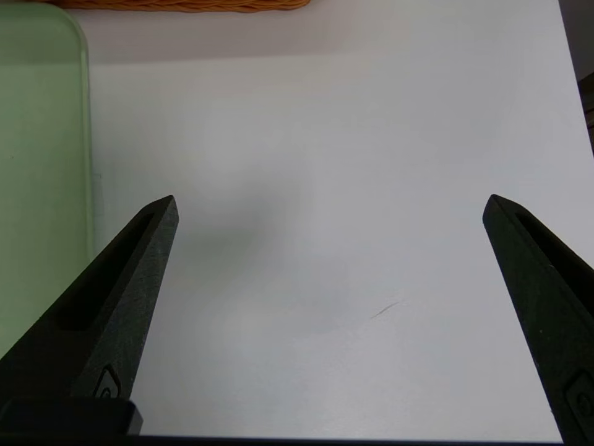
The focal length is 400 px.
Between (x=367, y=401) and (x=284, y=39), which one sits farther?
(x=284, y=39)

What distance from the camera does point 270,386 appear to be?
0.900 ft

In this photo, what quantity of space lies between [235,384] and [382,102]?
0.790ft

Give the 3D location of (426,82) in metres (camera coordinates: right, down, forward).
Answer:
(0.107, -0.117, 0.333)

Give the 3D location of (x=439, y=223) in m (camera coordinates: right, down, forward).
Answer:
(0.110, 0.000, 0.311)

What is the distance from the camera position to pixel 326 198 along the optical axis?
0.30 metres

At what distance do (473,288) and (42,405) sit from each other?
0.991 ft

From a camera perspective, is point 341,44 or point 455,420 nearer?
point 455,420

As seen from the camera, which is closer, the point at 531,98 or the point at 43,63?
the point at 43,63

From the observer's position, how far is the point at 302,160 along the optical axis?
0.31 metres

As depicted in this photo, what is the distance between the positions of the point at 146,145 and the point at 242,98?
0.264ft

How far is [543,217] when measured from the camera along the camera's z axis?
0.32 metres

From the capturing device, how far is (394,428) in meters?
0.28

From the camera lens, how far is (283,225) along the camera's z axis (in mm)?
296

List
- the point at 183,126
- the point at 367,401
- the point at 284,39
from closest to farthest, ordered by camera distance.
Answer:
the point at 367,401 < the point at 183,126 < the point at 284,39

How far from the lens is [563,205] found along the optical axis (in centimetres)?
32.7

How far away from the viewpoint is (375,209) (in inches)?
12.09

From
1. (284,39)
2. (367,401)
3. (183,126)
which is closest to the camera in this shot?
(367,401)

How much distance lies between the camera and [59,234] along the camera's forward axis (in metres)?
0.27

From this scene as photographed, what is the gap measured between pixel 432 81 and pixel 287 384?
0.26m

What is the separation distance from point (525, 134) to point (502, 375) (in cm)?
19.4

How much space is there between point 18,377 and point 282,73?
0.970 ft

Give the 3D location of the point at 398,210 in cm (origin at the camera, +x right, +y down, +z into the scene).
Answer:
(7.8, -1.0, 30.9)
